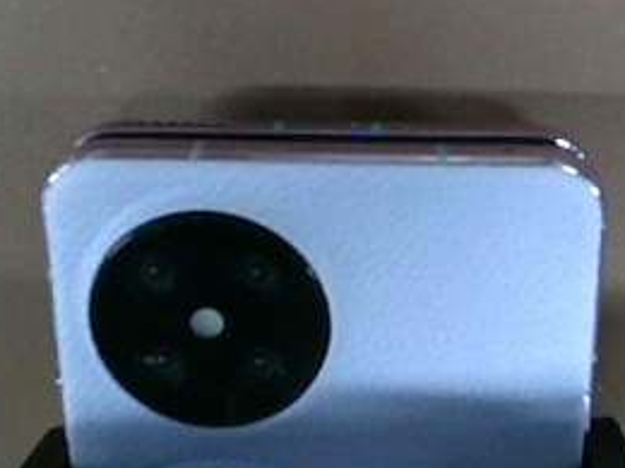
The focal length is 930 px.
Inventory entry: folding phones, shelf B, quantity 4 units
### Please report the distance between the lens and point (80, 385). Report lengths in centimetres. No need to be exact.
13 cm

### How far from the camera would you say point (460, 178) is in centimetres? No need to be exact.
11 cm

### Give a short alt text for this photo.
Back of a folding phone

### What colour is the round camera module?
The round camera module is black.

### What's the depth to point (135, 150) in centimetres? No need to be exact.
12 cm

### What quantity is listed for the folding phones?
The listed quantity is 4 units.

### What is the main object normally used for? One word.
Communication

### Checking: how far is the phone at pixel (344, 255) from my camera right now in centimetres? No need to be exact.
12 cm

